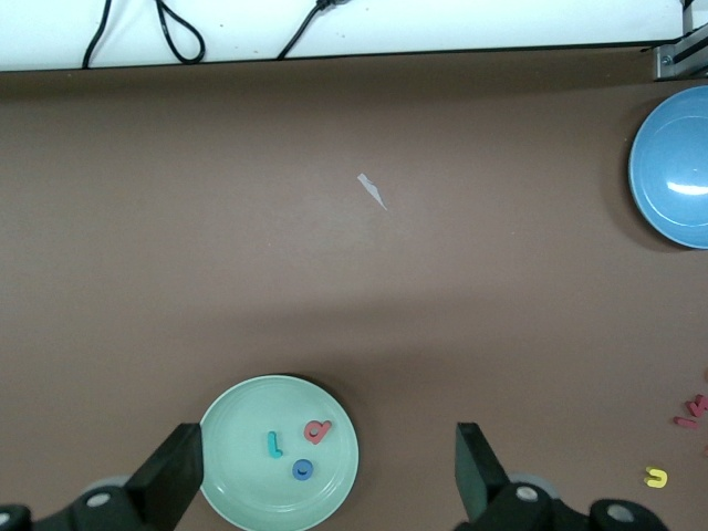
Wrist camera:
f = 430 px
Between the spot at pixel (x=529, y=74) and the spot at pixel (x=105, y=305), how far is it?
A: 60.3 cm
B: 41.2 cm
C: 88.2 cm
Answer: A
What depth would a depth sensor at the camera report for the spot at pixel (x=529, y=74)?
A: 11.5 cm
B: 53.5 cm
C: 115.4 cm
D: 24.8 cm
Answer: B
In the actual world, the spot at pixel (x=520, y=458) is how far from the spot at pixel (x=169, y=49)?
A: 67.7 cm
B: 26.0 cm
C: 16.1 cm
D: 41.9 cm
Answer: A
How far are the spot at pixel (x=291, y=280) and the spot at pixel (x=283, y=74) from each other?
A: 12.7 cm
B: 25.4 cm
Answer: B
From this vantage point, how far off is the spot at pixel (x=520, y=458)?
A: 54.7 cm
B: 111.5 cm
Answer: A
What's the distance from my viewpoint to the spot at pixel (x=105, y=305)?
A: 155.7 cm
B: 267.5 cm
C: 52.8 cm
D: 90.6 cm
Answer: C
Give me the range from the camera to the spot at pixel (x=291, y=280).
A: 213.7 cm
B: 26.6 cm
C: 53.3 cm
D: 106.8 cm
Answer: C
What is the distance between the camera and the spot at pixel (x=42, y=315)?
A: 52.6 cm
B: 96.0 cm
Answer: A
